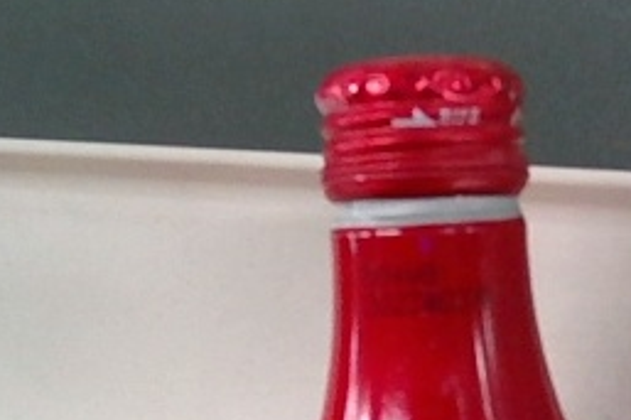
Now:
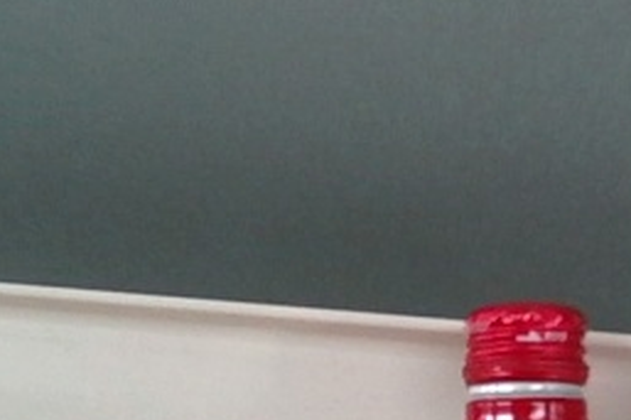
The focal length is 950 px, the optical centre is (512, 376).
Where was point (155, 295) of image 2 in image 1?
[33, 141]
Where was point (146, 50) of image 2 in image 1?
out of view
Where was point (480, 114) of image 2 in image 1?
out of view
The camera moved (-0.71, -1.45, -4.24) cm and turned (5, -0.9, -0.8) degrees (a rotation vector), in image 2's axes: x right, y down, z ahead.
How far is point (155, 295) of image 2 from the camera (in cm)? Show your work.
Match in image 1: (33, 141)
Lens distortion: small
With the camera's turn undone = (33, 141) rotated by (-5, 0.9, 0.8) degrees = (62, 222)
Parallax in x = 62 − 155 = -93 px
Pixels from centre = 62 − 512 = -450 px
Depth = (focal length × move right − pixels from centre × move ahead) / parallax = (950 × (-0.71) − (-450) × (-4.24)) / (-93) = (-674.5 − 1908) / (-93) = -2582.5 / (-93) = 27.8 cm
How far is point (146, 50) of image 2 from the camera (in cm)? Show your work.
Match in image 1: out of view, so can't triangulate
Depth ≈ 28.1 cm
